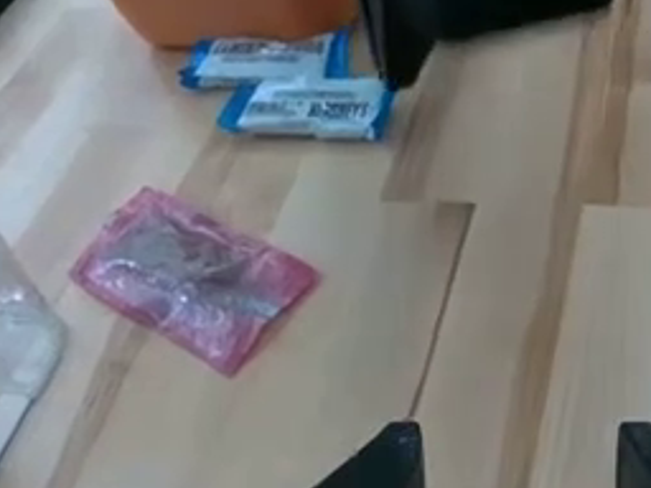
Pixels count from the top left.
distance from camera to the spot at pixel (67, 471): 31.2 cm.
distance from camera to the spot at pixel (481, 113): 37.4 cm.
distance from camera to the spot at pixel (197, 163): 41.4 cm.
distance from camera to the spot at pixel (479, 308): 30.0 cm.
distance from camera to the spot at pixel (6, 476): 32.1 cm.
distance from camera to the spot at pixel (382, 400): 28.7 cm.
